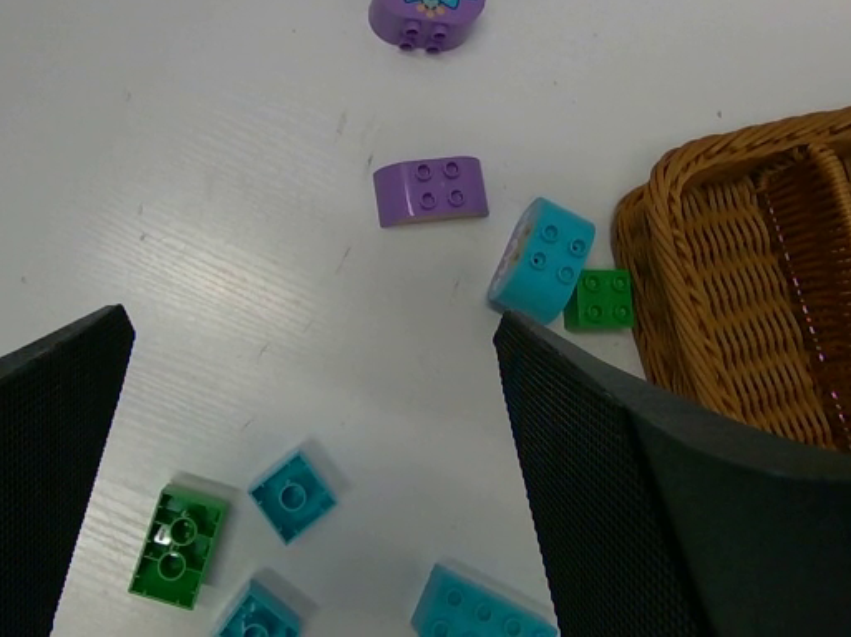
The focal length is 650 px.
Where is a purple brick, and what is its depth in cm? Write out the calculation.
Pixel: (425, 189)
Edges: (377, 196), (483, 184)
Span in pixels = √((483 - 377)² + (196 - 184)²) = 107 px
True span ≈ 5.8 cm
Distance from the camera = focal length · true span / span in pixels = 650 · 5.8 / 107 = 35.2 cm
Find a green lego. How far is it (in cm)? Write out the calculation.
Pixel: (189, 516)
Edges: (146, 536), (209, 557)
Span in pixels = √((209 - 146)² + (557 - 536)²) = 66 px
True span ≈ 3.2 cm
Distance from the camera = focal length · true span / span in pixels = 650 · 3.2 / 66 = 31.5 cm
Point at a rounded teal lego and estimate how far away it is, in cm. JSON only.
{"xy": [534, 279], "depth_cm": 32.8}
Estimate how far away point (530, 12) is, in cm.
40.0
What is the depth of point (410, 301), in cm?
35.6
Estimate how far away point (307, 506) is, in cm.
31.5
